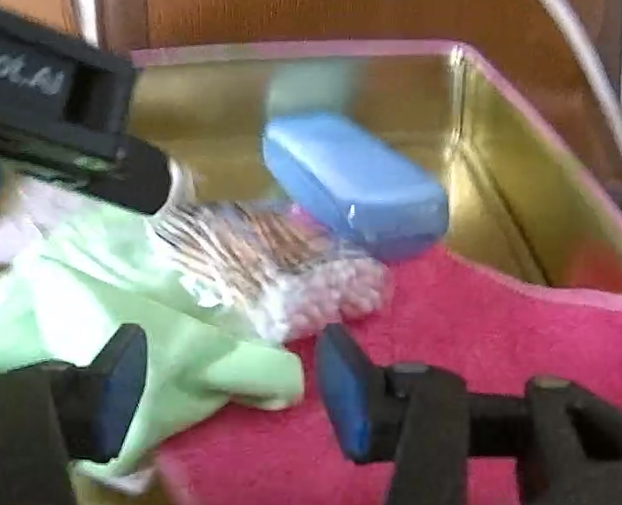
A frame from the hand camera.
is the spot at pixel (46, 479) more distant from the lens than the spot at pixel (478, 107)
Reply YES or NO. Answer: NO
Of the two, the spot at pixel (545, 76) and the spot at pixel (473, 236), which is closest to the camera? Answer: spot at pixel (473, 236)
Please report the distance between the lens and the spot at pixel (245, 13). Report lengths in millimetres. Leave out the unit. Answer: 381
Tell me how far it is between the spot at pixel (473, 236) and the spot at pixel (238, 118). Report lengths in millimetres. Leave out the unit. Answer: 156
Checking: how far is the spot at pixel (238, 118) from my camera right now (millimetres)? Leave out the unit. Answer: 370
If you stretched a string from the spot at pixel (545, 76) straight to the spot at pixel (478, 107), how long would it be (millimetres)? Leave out the unit. Answer: 103
How far is the spot at pixel (209, 38) from me, looking through this camera (millimetres)? Leave out the unit. Answer: 391
